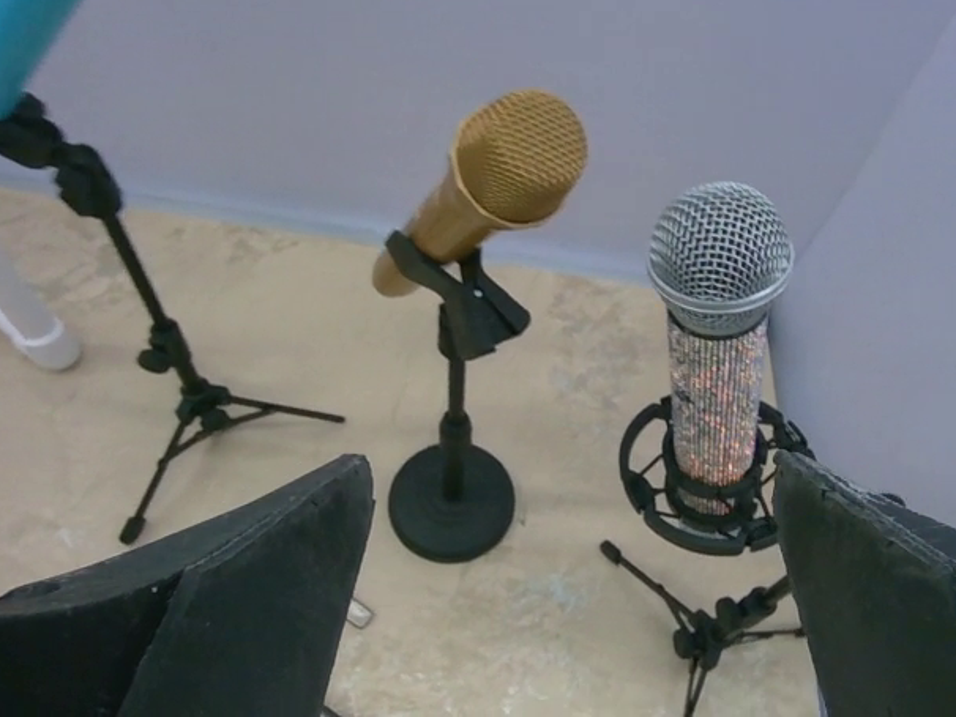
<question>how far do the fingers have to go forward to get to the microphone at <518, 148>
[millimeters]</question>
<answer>134</answer>
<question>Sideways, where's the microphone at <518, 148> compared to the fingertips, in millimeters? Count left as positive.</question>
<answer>19</answer>
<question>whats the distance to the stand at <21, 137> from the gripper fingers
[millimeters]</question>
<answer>360</answer>
